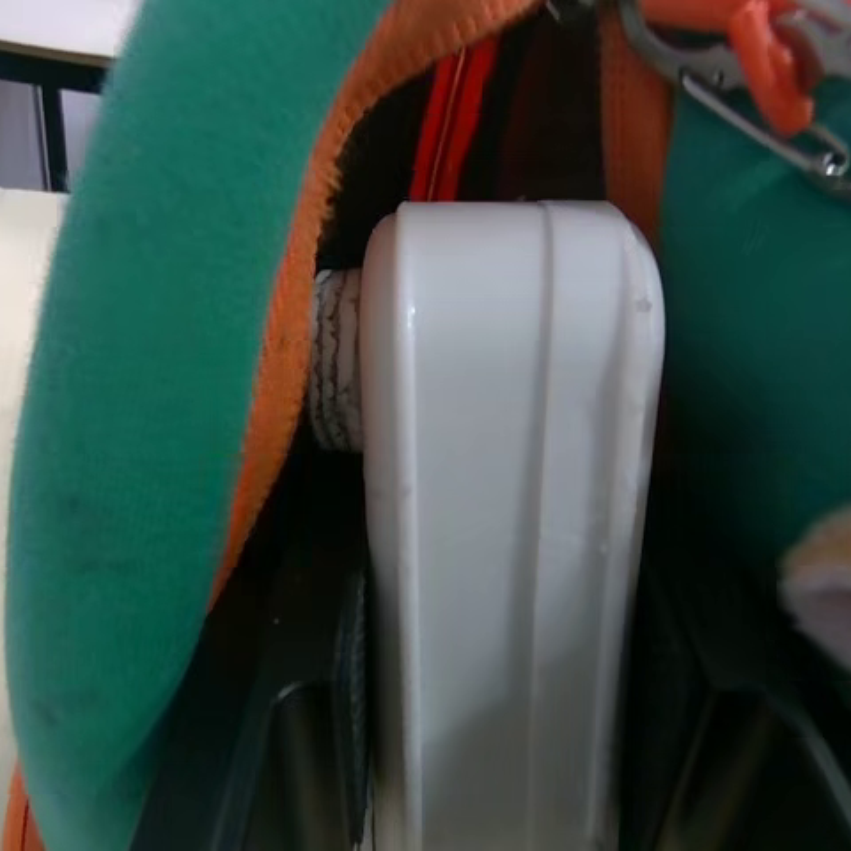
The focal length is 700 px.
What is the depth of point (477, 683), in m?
0.064
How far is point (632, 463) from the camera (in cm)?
6.1
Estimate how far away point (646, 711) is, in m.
0.063
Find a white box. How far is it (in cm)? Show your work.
Pixel: (515, 534)
Endpoints: (367, 526), (642, 526)
Size in the image = 642 - 367 = 275 px
Actual size ≈ 2.5 cm
Depth = focal length × actual size / size in the image = 700 × 2.5 / 275 = 6.4 cm
